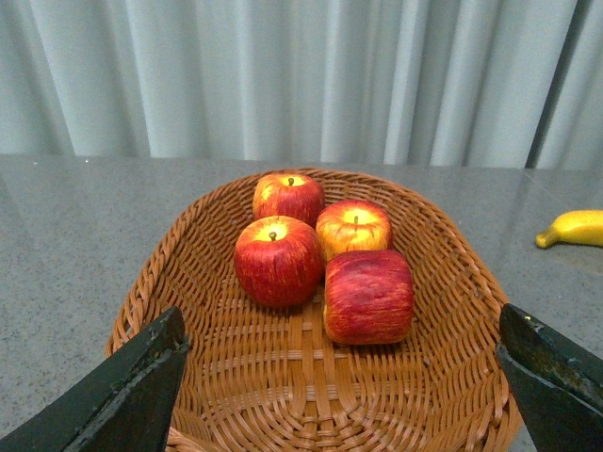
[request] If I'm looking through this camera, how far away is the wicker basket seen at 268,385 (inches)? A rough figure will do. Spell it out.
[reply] ten inches
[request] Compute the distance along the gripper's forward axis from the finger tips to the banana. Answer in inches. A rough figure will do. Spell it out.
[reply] eleven inches
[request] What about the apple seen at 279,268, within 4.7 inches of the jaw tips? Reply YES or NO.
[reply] NO
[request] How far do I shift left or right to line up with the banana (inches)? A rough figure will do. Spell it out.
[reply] right by twelve inches
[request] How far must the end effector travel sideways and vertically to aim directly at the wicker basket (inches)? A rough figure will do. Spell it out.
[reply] left by one inch and down by six inches
